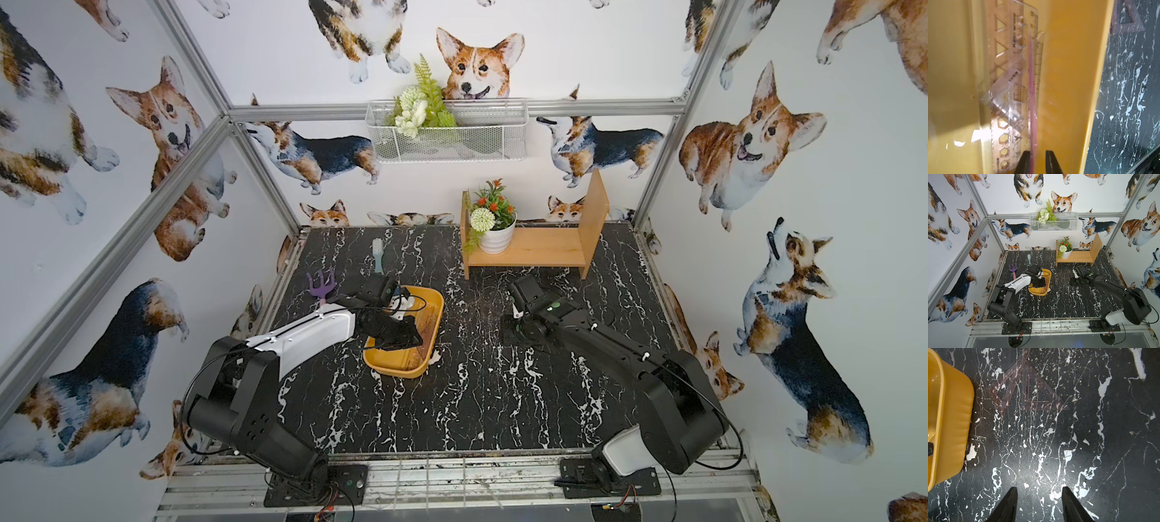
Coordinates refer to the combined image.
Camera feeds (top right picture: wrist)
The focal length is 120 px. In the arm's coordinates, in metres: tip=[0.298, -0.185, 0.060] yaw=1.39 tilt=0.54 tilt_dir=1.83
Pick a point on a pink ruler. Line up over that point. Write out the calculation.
Pink ruler: pixel (1032, 96)
Where the gripper would land: (1020, 129)
Offset right in the image: about 0.015 m
Offset up in the image: about 0.034 m
Image right, in the arm's axes = (cos(yaw), sin(yaw)) = (cos(1.39), sin(1.39)) = (0.180, 0.984)
Image up, in the arm's axes = (-sin(yaw), cos(yaw)) = (-0.984, 0.180)
Move = offset right * image right + offset up * image up = 0.015 * (0.180, 0.984) + 0.034 * (-0.984, 0.180) = (-0.031, 0.021) m
Goal = tip + move = (0.298, -0.185) + (-0.031, 0.021) = (0.267, -0.164) m
Distance to move = sqrt((-0.031)^2 + 0.021^2) = 0.037 m
Lined up to begin with (within 0.02 m)? 0.037 >= 0.02, so no
